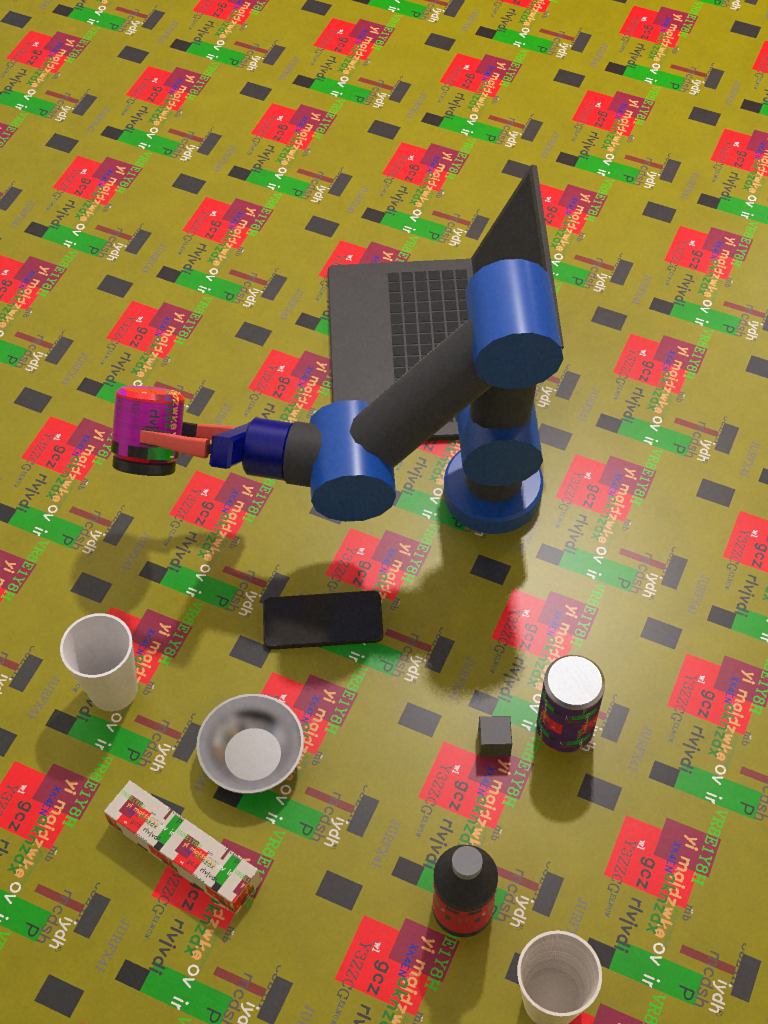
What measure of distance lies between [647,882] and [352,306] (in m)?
0.875

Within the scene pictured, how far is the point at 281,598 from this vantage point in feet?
5.729

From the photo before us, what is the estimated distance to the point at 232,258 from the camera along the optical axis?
81.09 inches

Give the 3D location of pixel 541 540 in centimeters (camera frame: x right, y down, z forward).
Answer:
(19.6, 3.6, 179.5)

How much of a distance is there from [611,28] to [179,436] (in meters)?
1.157

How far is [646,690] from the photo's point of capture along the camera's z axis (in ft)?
5.514

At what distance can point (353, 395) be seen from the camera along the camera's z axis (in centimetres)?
190.8

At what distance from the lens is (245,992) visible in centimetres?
150.1

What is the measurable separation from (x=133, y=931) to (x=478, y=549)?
61.0 cm

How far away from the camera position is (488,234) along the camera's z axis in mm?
1992

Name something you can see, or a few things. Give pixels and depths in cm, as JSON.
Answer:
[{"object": "bowl", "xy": [250, 743], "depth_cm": 164.8}, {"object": "box", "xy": [183, 847], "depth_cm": 154.6}]

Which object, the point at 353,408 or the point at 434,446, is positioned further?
the point at 434,446

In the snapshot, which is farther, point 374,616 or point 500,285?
point 374,616

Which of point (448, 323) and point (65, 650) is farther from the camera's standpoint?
point (448, 323)

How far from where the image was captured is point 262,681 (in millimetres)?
1695

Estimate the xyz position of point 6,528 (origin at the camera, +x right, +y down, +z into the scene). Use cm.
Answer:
(-47.6, 2.1, 181.7)

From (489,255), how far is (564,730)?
27.95 inches

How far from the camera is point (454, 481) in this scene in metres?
1.803
